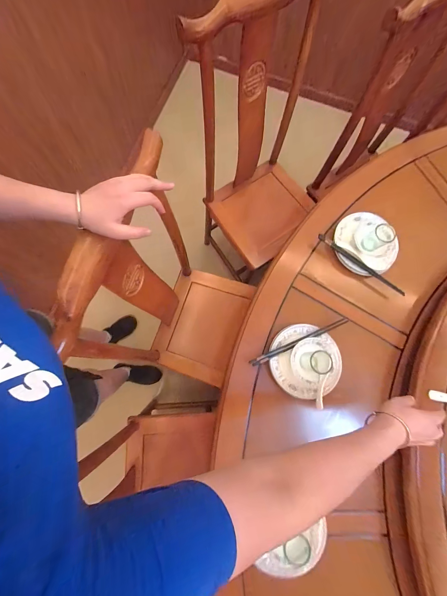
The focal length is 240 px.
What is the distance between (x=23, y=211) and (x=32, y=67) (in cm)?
77.5

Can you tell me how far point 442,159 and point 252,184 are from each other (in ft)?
2.048

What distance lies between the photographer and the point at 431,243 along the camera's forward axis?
0.702 m

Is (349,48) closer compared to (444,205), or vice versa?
(444,205)

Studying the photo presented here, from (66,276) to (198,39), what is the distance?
61.8cm

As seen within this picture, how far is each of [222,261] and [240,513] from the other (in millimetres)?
1163

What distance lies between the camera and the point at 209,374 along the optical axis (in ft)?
2.838

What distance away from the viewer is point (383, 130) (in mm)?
1028

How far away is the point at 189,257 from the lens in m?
1.253

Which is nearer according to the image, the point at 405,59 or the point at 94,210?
the point at 94,210

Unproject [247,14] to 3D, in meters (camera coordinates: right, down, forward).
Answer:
(0.052, -0.654, 0.573)

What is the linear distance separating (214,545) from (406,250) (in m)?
0.807

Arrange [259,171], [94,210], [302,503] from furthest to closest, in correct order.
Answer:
[259,171] > [94,210] > [302,503]

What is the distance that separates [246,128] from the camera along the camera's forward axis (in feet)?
2.856

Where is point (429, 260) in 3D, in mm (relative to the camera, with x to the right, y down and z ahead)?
(563, -100, 699)

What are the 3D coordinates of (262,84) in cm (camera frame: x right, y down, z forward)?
(11.7, -65.6, 76.1)

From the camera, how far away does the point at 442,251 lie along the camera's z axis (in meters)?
0.696

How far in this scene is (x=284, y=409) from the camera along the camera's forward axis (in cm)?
75.7

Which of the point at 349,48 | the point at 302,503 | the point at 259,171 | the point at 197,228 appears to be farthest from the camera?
the point at 349,48

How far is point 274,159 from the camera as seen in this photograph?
3.500 ft

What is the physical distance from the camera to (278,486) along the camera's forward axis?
275 millimetres

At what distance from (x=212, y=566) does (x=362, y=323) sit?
597 millimetres

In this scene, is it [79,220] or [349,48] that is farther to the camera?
[349,48]
